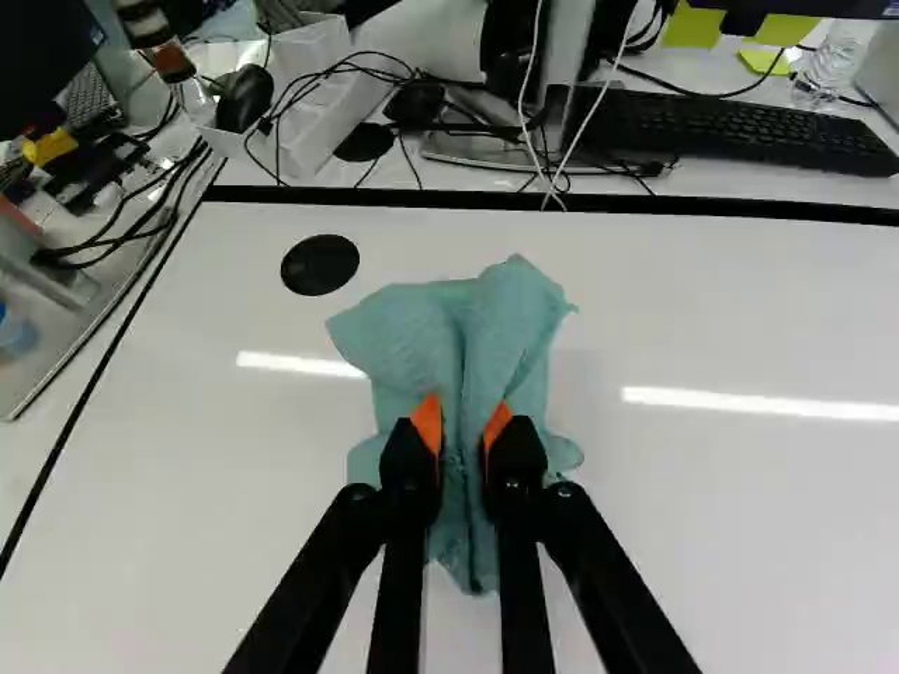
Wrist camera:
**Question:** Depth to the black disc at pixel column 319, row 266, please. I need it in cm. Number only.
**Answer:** 37.9

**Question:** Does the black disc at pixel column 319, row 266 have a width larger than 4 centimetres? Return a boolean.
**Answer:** true

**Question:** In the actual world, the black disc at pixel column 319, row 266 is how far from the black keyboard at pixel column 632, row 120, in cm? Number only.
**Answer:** 43.8

